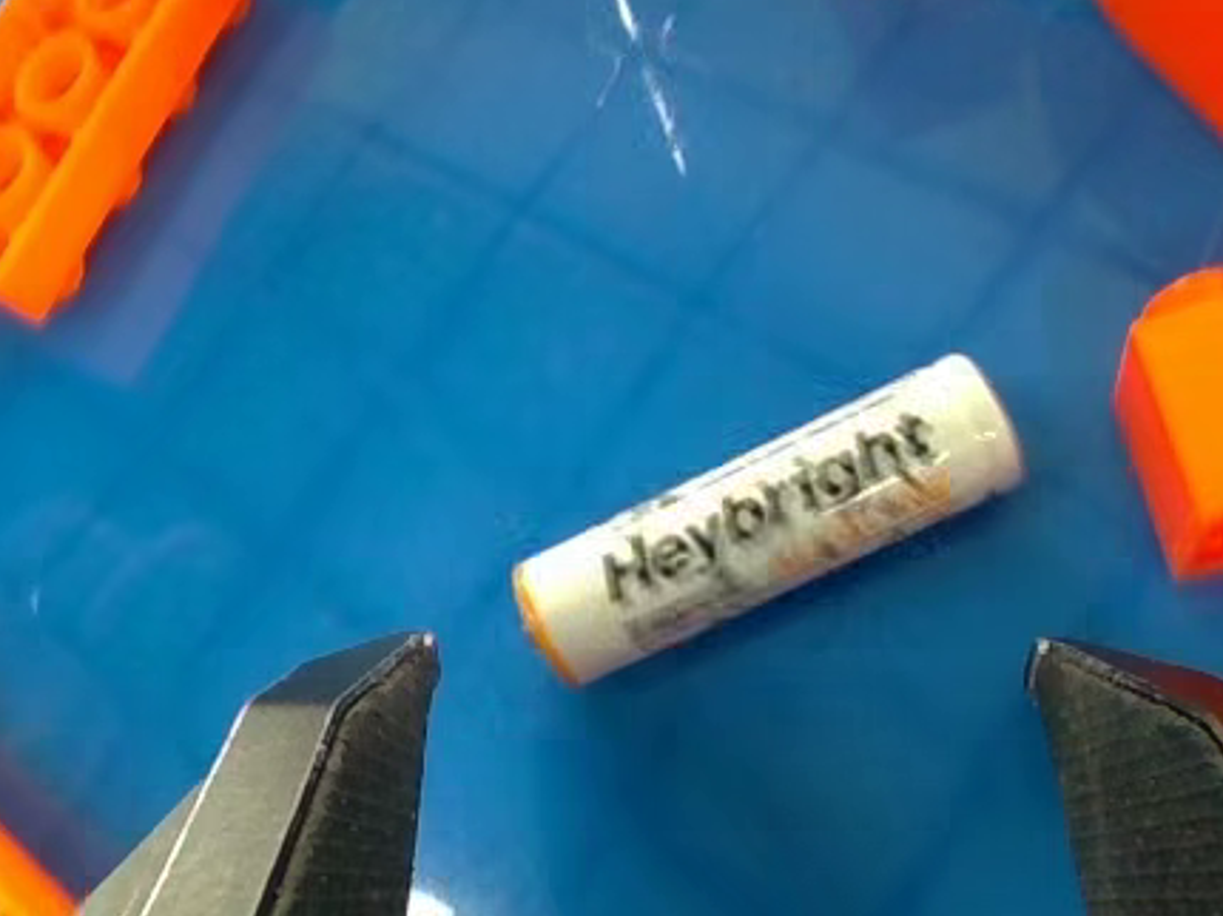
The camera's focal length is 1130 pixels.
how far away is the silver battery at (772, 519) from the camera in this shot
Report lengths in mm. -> 107 millimeters
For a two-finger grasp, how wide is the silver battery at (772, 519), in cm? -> 1.4 centimeters
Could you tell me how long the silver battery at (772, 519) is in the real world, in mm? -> 49 millimeters
